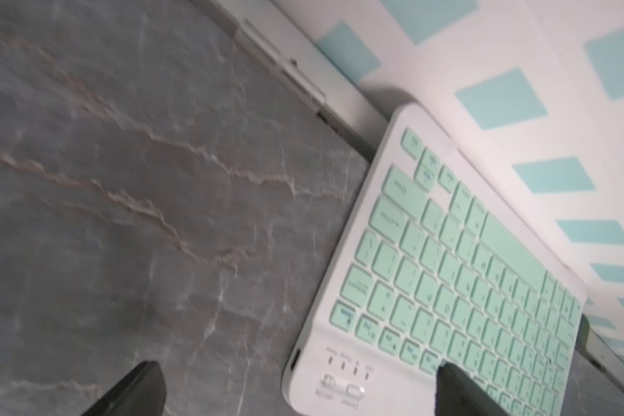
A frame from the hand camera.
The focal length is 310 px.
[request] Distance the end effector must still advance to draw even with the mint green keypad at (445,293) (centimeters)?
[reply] 7.9 centimeters
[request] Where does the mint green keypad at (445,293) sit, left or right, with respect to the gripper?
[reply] right
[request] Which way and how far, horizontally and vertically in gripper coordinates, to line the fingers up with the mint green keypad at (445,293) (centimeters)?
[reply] right by 8.8 centimeters, down by 3.8 centimeters
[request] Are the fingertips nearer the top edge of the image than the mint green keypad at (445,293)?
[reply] no
